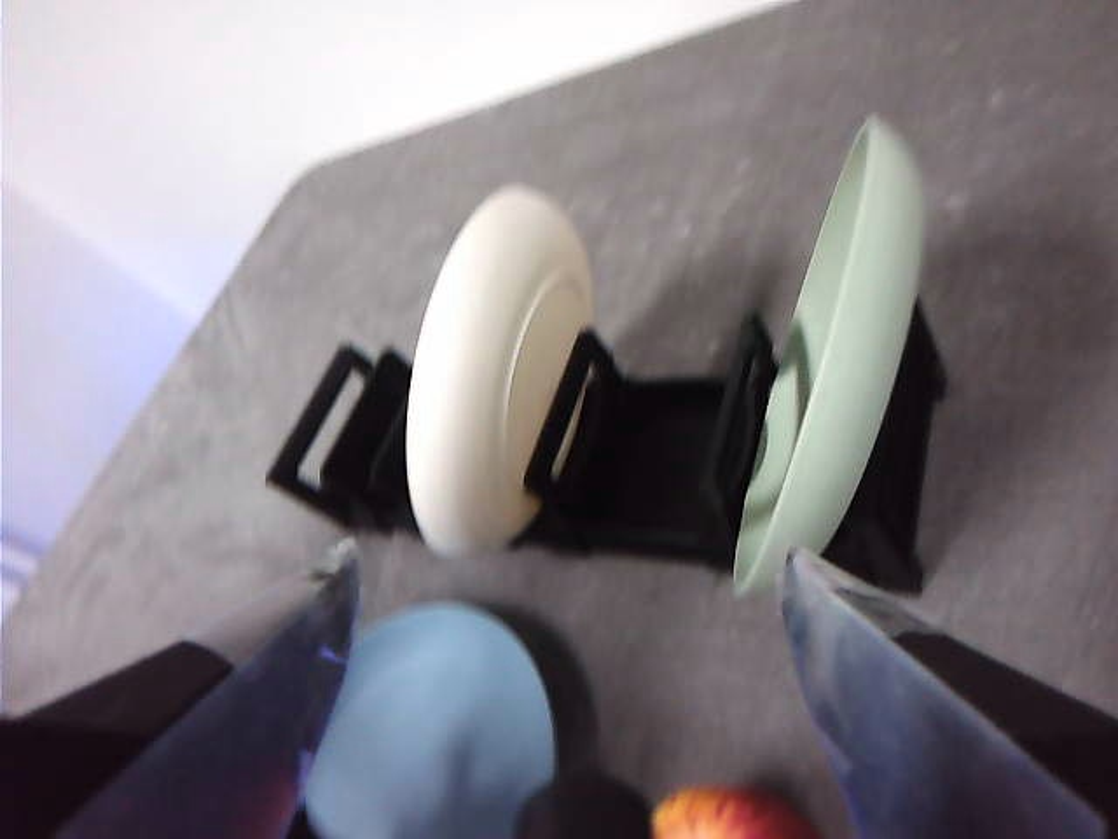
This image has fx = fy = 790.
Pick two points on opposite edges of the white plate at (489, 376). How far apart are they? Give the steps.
Real span ≈ 18.7 cm
Opposite edges: (442, 553), (543, 192)
Span in the image = √((543 - 442)² + (553 - 192)²) = 375 px
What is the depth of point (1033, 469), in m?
0.35
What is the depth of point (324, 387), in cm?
57.5
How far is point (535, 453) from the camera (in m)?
0.42
